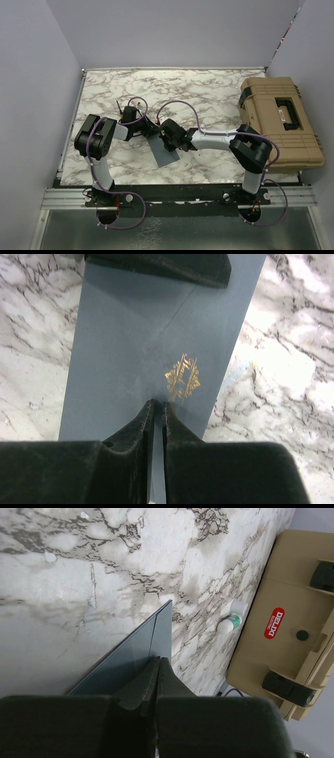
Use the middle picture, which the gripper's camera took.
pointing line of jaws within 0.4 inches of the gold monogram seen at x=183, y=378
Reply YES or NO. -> NO
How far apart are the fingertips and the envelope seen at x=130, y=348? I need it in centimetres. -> 4.7 centimetres.
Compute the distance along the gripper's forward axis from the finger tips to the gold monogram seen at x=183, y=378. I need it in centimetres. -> Around 1.3 centimetres to go.
